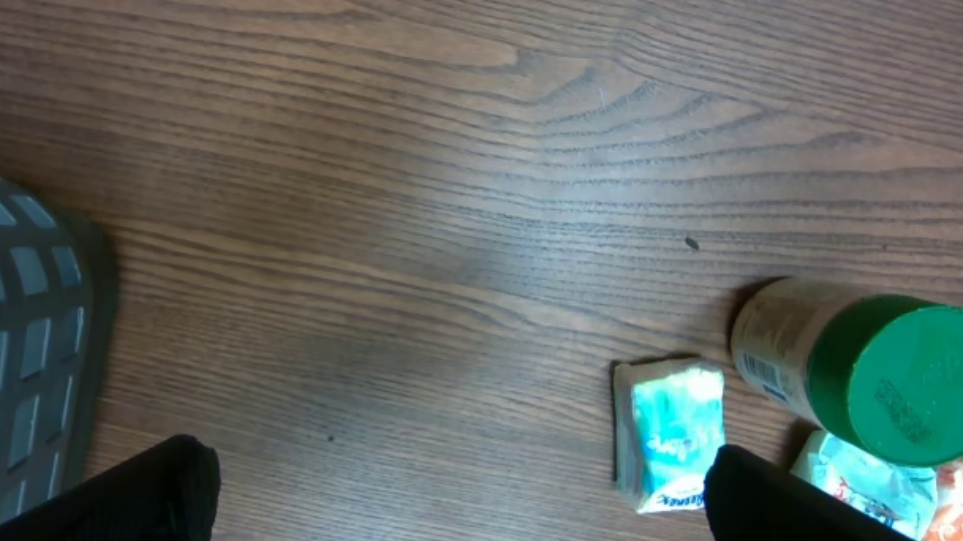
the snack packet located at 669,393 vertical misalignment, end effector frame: 3.4 inches down
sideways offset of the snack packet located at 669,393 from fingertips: 4.1 inches right
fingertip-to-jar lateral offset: 6.0 inches right
